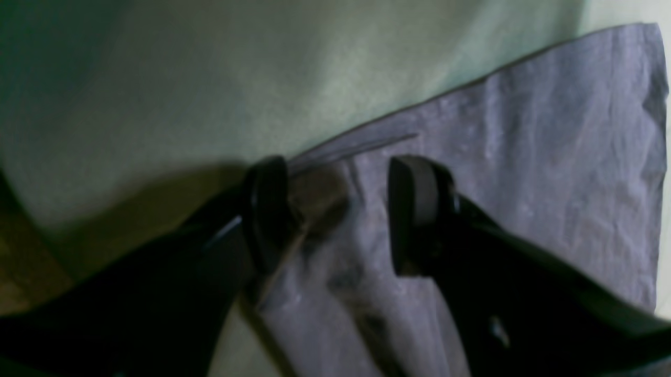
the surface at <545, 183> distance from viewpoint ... 7.6 in
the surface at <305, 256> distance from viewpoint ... 5.1 in
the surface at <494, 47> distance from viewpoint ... 6.4 in
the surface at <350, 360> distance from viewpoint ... 5.8 in
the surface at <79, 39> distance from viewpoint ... 3.6 in
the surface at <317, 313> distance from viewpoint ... 5.4 in
